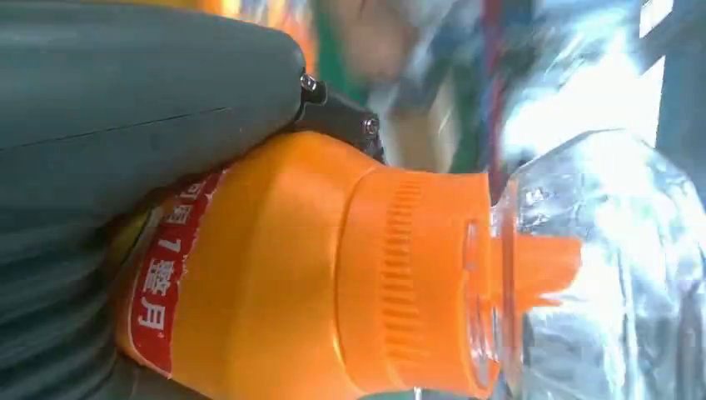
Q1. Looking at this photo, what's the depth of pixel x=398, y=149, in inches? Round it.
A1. 38 in

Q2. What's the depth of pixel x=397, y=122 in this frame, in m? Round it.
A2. 0.92 m

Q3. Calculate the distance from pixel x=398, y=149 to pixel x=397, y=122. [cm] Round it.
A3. 7 cm

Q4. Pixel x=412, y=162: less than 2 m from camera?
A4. yep

